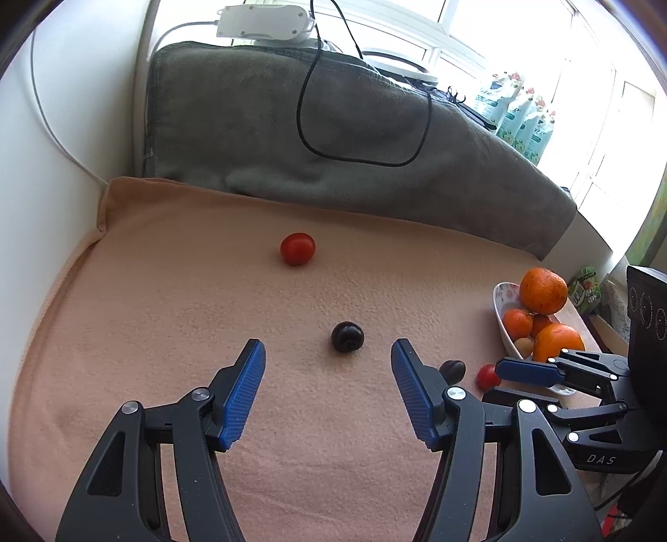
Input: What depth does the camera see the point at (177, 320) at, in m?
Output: Its depth is about 0.165 m.
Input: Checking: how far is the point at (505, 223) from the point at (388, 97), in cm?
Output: About 32.6 cm apart.
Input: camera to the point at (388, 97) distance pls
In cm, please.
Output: Maybe 22.9 cm.
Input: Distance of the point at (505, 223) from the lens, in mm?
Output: It's about 390 mm away.
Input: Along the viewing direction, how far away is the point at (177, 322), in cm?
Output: Its depth is about 16.5 cm.
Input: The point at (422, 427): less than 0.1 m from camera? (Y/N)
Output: Y
